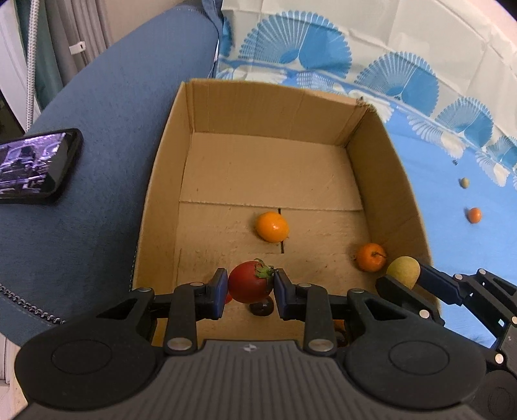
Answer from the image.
Q: Teleop here, how wide is the orange at (271, 226) so I can set the jaws in inches? Answer in a sentence.
A: I'd estimate 1.6 inches.
Q: What is the true 3D distance from the orange at (271, 226) to the patterned cover at (429, 63) in inches? Tell me briefly.
A: Roughly 24.5 inches.
Q: closer one? the cardboard box / the orange at (271, 226)
Answer in a sentence.
A: The orange sits closer.
Q: closest to cam between the tomato at (370, 257) and the patterned cover at (429, 63)? Tell me briefly.
A: the tomato
